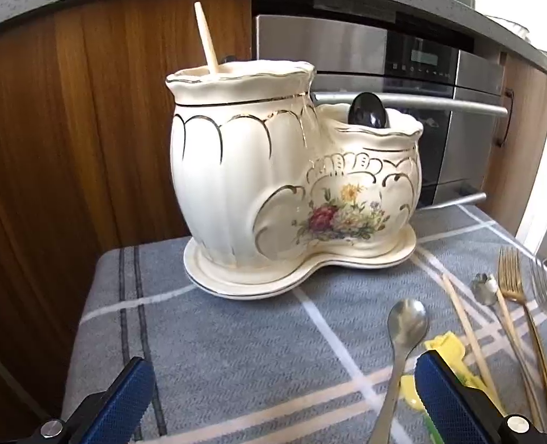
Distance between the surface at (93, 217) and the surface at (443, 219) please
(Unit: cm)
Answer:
40.1 centimeters
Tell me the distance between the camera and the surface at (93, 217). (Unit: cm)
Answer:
34.8 centimeters
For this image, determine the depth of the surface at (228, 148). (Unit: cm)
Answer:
15.9 centimeters
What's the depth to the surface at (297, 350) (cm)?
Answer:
18.9 centimeters
